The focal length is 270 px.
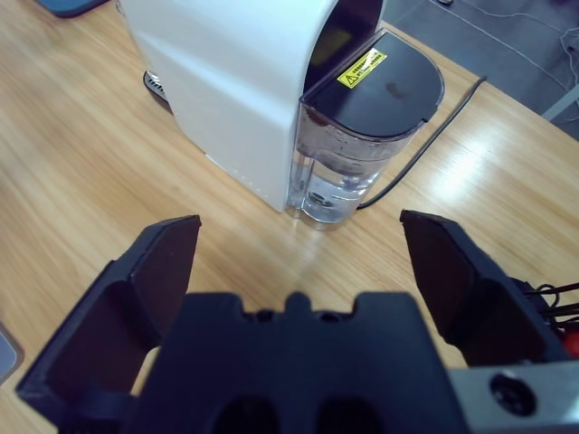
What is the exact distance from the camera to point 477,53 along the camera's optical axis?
1.71 meters

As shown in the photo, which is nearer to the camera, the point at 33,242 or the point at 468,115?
the point at 33,242

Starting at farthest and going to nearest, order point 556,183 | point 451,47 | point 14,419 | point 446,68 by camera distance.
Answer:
point 451,47 → point 446,68 → point 556,183 → point 14,419

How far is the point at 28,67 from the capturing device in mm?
366

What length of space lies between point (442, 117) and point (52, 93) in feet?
1.82

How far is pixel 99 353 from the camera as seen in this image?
0.07 meters

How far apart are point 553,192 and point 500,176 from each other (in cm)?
8.2

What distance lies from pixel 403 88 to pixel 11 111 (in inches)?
18.78

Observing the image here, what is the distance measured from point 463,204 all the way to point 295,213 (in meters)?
0.22

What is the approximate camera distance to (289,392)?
1.63 inches

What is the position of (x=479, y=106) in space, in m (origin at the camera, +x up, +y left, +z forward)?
(0.197, -0.291, 0.423)

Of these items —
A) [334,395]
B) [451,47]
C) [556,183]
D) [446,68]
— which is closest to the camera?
[334,395]

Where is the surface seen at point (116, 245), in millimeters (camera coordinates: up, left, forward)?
(-16, 193, 287)

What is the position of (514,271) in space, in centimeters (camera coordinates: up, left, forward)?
(-5.0, -26.4, 32.3)

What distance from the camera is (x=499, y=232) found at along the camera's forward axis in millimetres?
341

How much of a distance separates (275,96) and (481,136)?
0.37 metres

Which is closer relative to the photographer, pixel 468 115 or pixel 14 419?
pixel 14 419

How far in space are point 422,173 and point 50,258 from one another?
0.45 metres

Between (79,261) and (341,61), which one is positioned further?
(79,261)

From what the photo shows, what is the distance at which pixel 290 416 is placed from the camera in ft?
0.13

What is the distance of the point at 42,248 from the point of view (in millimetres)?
278

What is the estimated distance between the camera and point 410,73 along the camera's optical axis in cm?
18.5

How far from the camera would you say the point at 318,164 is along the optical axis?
0.673 ft
